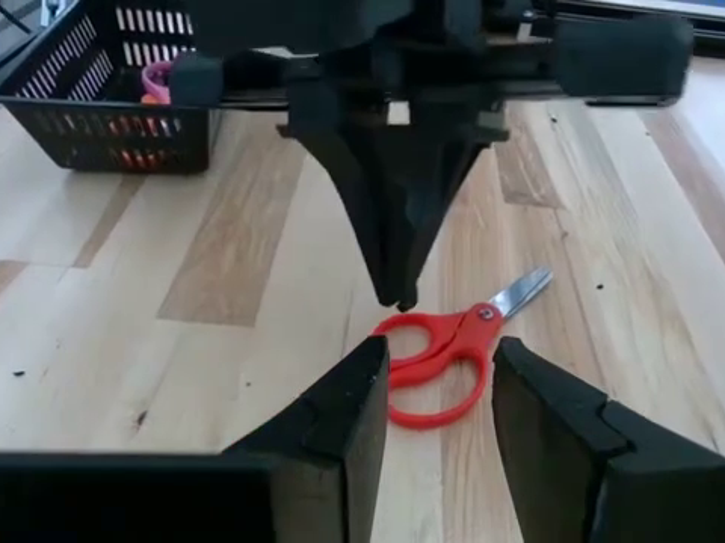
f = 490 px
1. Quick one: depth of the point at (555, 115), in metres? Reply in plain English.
The camera sees the point at (555, 115) at a depth of 0.393 metres.
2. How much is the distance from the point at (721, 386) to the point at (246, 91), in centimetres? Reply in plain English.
From the point at (721, 386) to the point at (246, 91) it is 25.0 centimetres.
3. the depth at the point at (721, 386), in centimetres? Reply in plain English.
Relative to the camera, the point at (721, 386) sits at a depth of 22.2 centimetres.
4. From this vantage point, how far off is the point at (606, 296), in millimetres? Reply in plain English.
The camera is separated from the point at (606, 296) by 258 millimetres.
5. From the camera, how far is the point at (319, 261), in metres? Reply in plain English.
Relative to the camera, the point at (319, 261) sits at a depth of 0.265 metres.
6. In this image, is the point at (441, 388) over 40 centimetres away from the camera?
No
